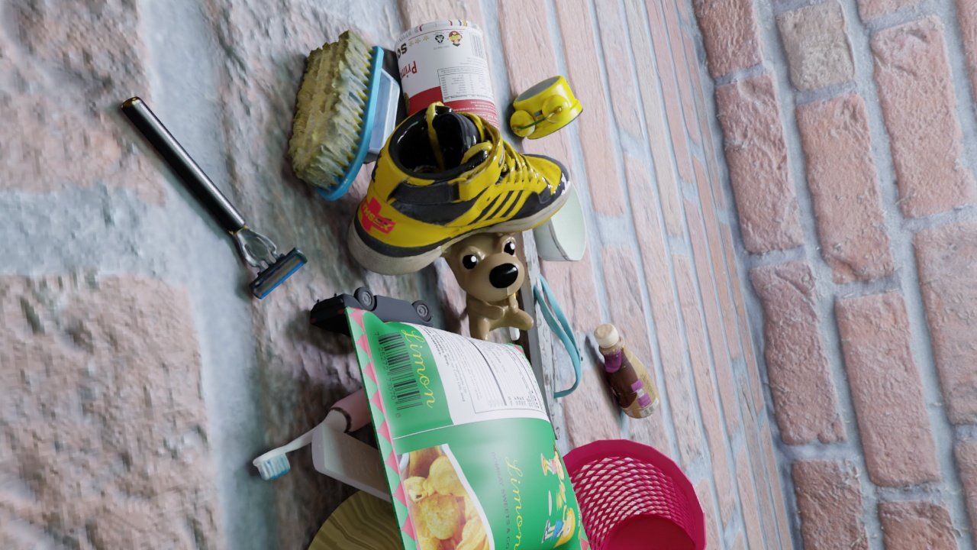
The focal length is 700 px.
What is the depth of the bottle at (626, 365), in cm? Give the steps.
Edges: (601, 324), (647, 417)
Real size across the view ≈ 15.3 cm
Size in pixels = √((647 − 601)² + (417 − 324)²) = 104 px
Depth = focal length × real size ÷ size in pixels = 700 × 15.3 ÷ 104 = 103.0 cm
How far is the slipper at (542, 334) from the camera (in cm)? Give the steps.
Edges: (516, 236), (564, 442)
Real size across the view ≈ 24.5 cm
Size in pixels = √((564 − 516)² + (442 − 236)²) = 212 px
Depth = focal length × real size ÷ size in pixels = 700 × 24.5 ÷ 212 = 80.9 cm
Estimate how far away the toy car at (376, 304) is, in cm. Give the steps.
Edges: (309, 319), (427, 304)
Real size across the view ≈ 9.2 cm
Size in pixels = √((427 − 309)² + (319 − 304)²) = 119 px
Depth = focal length × real size ÷ size in pixels = 700 × 9.2 ÷ 119 = 54.1 cm
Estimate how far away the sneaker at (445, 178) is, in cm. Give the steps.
Edges: (363, 198), (568, 197)
Real size across the view ≈ 17.1 cm
Size in pixels = √((568 − 363)² + (198 − 197)²) = 205 px
Depth = focal length × real size ÷ size in pixels = 700 × 17.1 ÷ 205 = 58.4 cm
